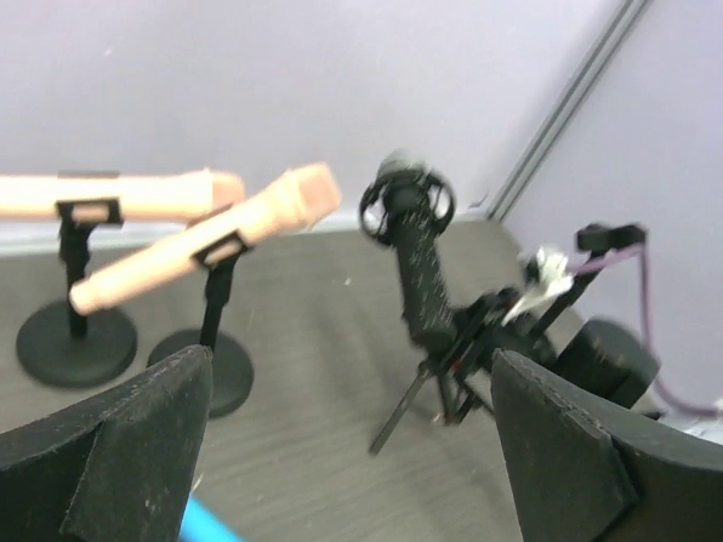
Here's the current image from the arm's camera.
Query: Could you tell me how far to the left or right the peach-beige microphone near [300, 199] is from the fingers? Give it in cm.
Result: left by 4.3 cm
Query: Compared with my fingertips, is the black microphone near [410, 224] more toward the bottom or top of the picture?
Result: top
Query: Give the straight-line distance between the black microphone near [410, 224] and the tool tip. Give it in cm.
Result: 35.5 cm
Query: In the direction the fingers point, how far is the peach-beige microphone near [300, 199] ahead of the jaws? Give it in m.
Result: 0.235 m
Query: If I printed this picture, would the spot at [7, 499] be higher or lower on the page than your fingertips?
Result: lower
